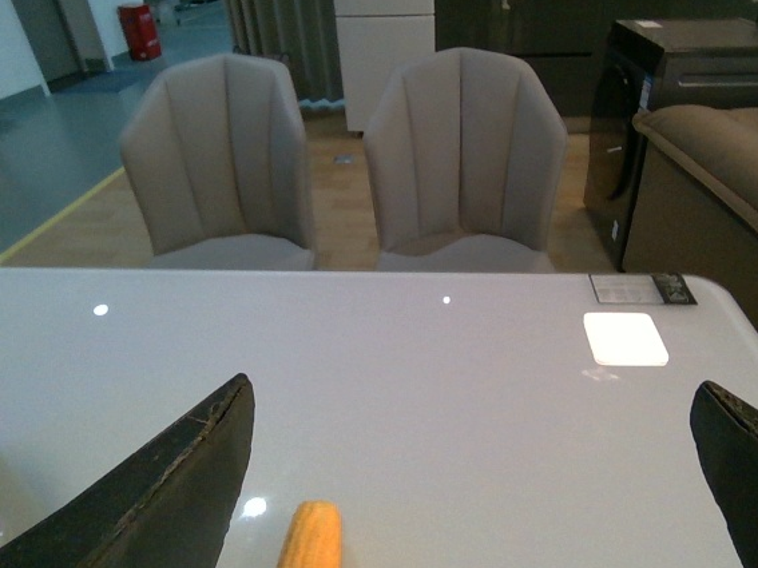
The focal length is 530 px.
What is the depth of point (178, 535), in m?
0.075
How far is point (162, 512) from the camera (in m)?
0.071
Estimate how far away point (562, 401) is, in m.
0.580
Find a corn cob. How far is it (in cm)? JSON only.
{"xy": [309, 548], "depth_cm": 37.3}
